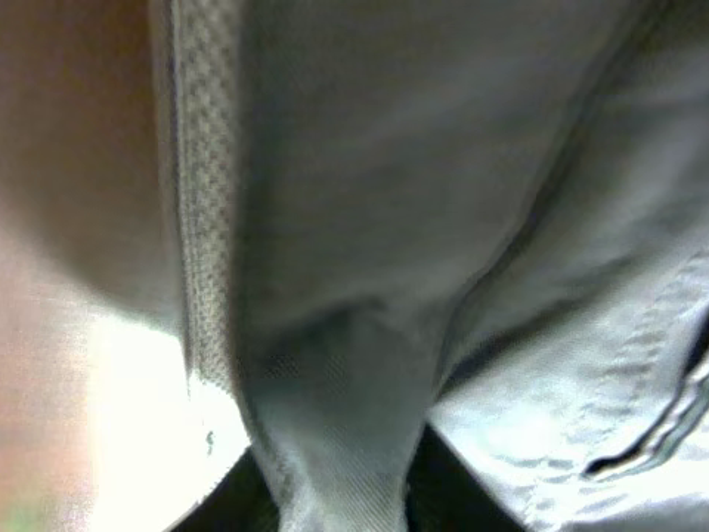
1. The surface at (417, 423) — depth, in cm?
That's 8.1 centimetres.
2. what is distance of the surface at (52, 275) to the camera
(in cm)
6.6 centimetres.
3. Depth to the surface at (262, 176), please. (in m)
0.065 metres.
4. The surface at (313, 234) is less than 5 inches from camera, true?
yes
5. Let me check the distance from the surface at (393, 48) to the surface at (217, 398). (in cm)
Just about 6.6 centimetres.
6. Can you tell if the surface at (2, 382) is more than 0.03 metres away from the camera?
yes
